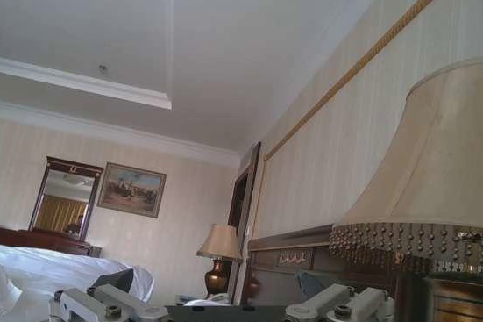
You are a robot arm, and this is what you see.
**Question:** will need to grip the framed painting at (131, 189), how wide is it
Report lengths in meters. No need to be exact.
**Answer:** 0.77 meters

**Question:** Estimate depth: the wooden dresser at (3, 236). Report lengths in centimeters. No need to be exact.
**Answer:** 373 centimeters

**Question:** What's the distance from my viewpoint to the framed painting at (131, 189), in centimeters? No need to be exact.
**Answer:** 439 centimeters

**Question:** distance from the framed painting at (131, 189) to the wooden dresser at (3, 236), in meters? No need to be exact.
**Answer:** 1.53 meters

